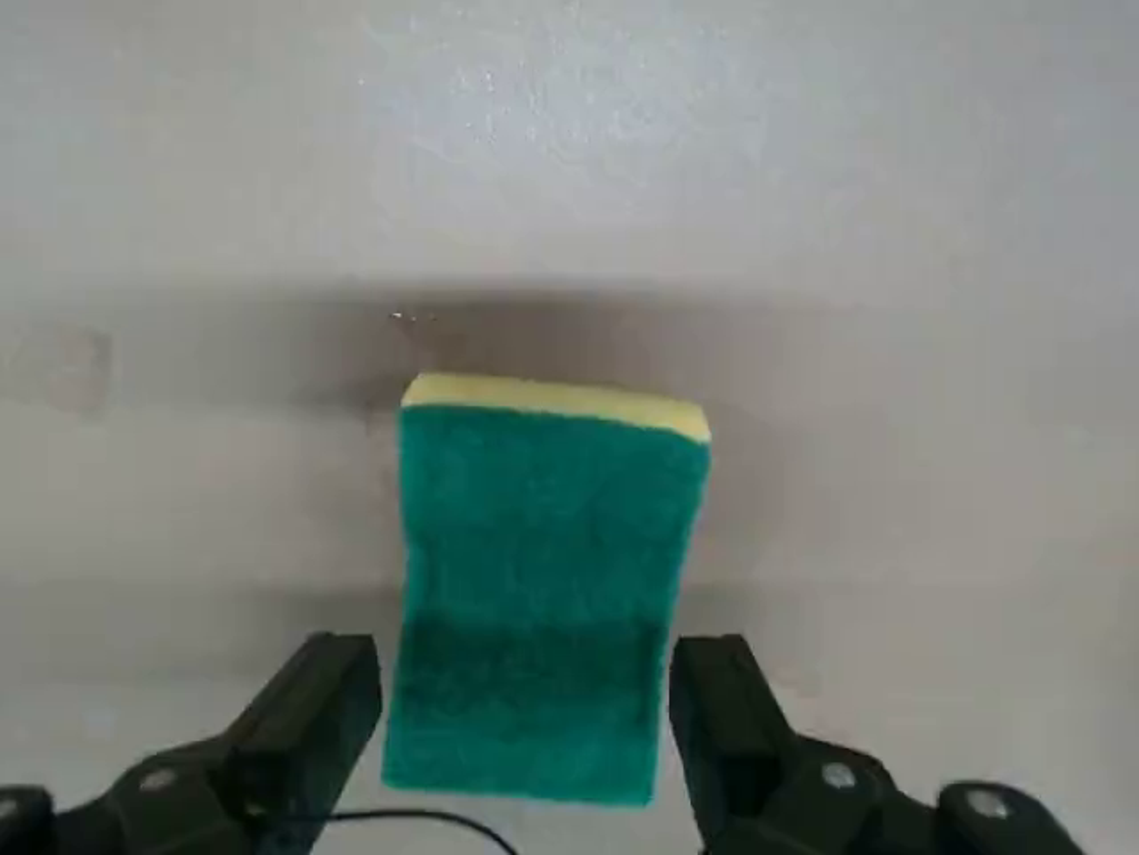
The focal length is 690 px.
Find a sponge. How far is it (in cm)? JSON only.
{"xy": [552, 494], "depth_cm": 14.5}
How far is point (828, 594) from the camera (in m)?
0.190
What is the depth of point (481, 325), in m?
0.165
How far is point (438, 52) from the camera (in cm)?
14.8
